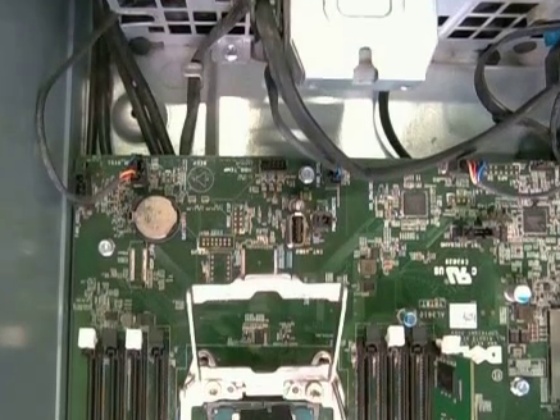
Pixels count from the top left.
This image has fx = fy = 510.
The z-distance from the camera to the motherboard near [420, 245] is 24.7 cm.
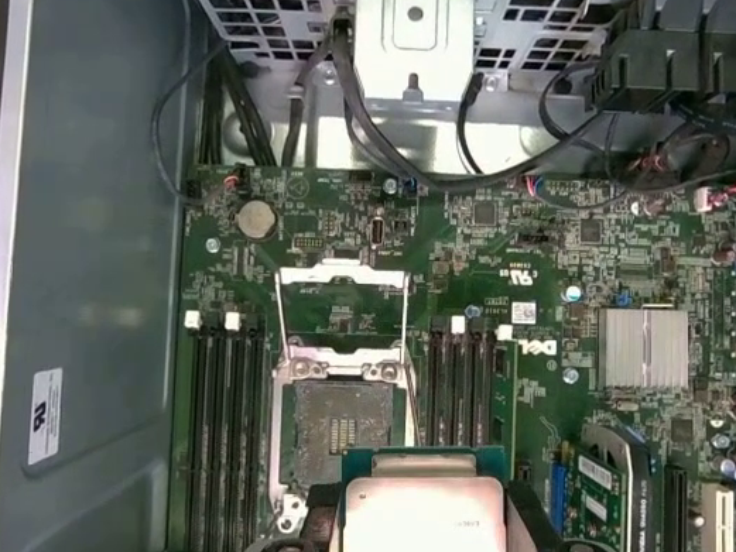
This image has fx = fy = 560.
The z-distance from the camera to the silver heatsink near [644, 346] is 28.6 cm.
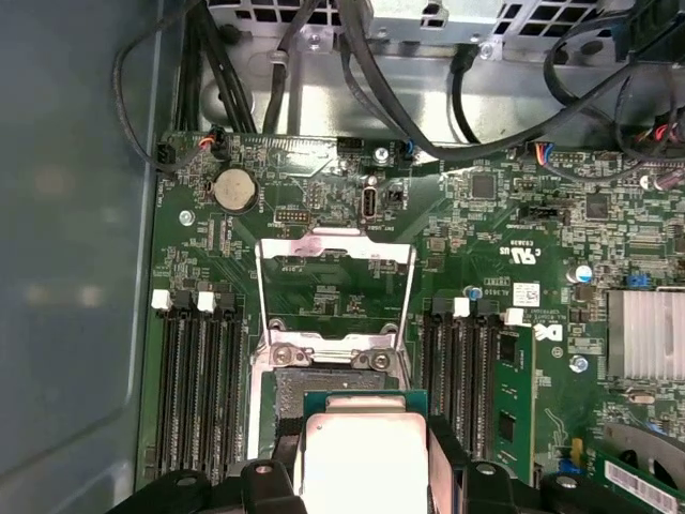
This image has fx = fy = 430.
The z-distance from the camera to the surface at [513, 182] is 21.2 cm.
